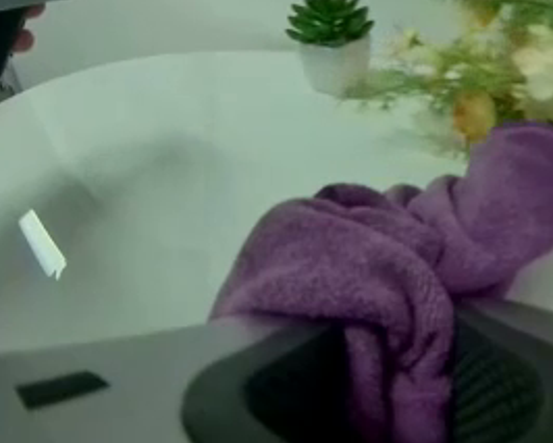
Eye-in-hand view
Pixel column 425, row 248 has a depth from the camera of 97 millimeters.
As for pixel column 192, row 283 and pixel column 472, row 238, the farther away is pixel column 192, row 283.
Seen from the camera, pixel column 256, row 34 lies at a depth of 387 millimeters.
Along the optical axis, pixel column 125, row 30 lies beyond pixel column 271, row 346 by 537 millimeters.
